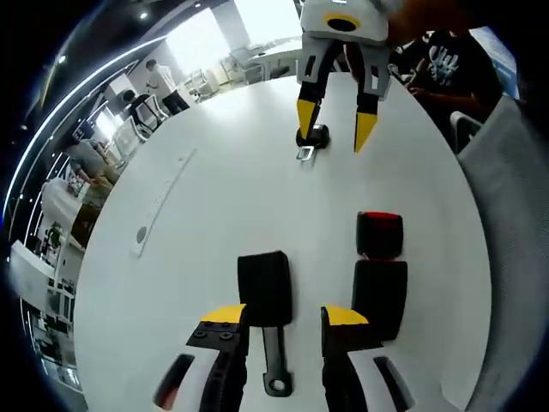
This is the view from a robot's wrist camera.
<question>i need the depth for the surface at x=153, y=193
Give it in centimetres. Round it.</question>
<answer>35 cm</answer>
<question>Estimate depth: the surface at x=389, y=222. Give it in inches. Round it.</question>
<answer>6 in</answer>
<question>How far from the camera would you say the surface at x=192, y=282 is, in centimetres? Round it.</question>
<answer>21 cm</answer>
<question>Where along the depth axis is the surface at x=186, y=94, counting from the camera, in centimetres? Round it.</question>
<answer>269 cm</answer>
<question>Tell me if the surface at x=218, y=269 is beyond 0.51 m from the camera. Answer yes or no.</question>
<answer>no</answer>
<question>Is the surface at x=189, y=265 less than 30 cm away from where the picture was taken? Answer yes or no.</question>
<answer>yes</answer>
